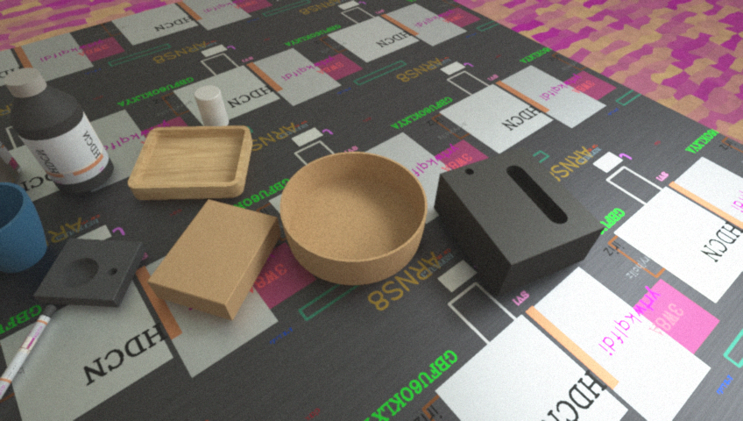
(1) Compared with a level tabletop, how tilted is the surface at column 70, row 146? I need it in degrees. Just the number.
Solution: 90
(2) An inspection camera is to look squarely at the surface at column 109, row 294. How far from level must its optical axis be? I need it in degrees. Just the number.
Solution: 90
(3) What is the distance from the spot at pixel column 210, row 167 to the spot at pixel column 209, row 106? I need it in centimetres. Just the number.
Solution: 8.1
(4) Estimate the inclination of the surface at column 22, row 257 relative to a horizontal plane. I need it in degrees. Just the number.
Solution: 74
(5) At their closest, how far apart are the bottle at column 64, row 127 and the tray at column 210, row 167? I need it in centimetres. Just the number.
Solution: 3.4
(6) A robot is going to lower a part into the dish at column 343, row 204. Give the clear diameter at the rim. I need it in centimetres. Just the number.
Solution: 14.0
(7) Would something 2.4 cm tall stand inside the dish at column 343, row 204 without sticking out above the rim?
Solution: Yes.
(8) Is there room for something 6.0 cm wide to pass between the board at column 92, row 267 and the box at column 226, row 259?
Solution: No.
